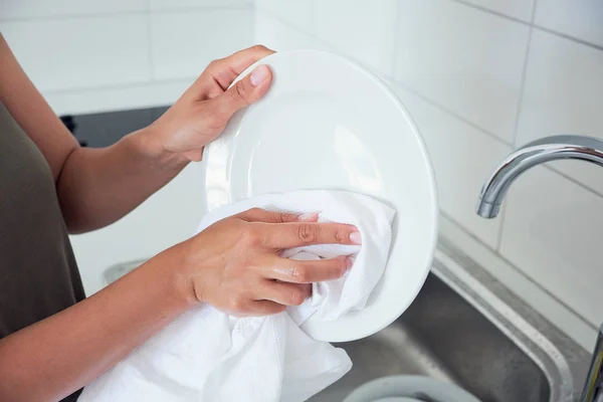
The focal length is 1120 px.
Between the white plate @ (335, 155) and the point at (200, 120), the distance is 14.1 cm.
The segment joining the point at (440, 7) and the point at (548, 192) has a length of 25.6 cm.
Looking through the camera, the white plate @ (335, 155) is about 100.3 cm away.
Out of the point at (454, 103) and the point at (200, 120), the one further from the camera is the point at (454, 103).
